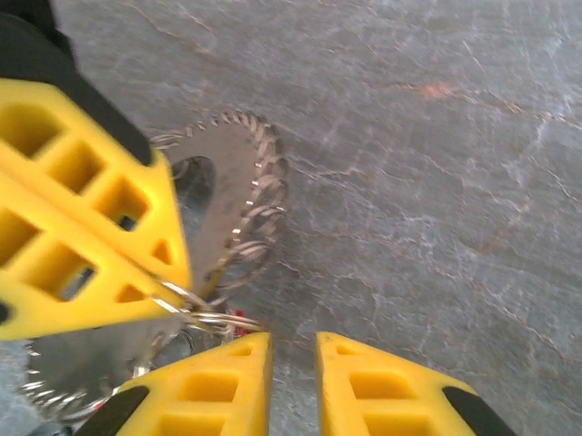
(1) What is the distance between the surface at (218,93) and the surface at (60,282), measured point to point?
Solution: 17.8cm
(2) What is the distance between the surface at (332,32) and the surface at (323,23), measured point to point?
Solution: 1.1cm
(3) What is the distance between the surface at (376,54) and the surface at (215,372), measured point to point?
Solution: 22.0cm
